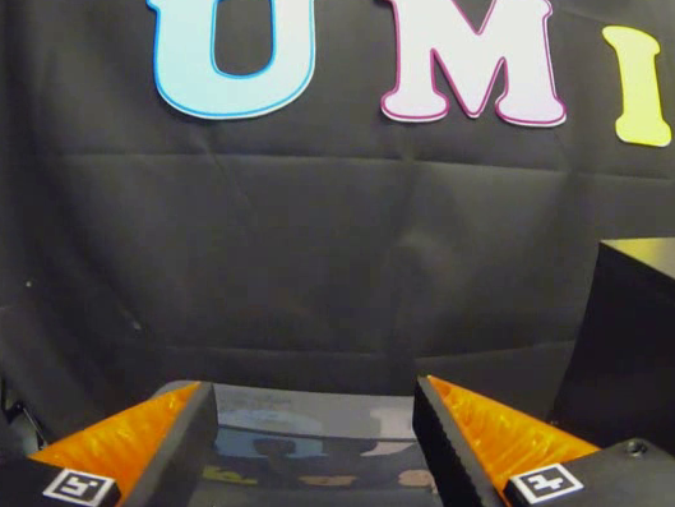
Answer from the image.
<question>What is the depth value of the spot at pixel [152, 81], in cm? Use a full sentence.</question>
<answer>Looking through the camera, the spot at pixel [152, 81] is about 60.3 centimeters away.</answer>
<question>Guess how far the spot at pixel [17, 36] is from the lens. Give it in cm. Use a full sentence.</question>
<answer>The spot at pixel [17, 36] sits 54.5 centimeters from the camera.</answer>
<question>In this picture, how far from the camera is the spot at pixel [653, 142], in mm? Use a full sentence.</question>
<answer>The range from the camera to the spot at pixel [653, 142] is 672 millimeters.</answer>
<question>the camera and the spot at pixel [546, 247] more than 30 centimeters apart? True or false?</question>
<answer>True.</answer>
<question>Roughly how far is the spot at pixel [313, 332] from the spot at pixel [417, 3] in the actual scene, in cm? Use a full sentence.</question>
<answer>A straight line from the spot at pixel [313, 332] to the spot at pixel [417, 3] would be 69.9 centimeters long.</answer>
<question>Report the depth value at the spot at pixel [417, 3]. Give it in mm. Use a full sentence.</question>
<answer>Along the camera's viewing axis, the spot at pixel [417, 3] is 596 millimeters out.</answer>
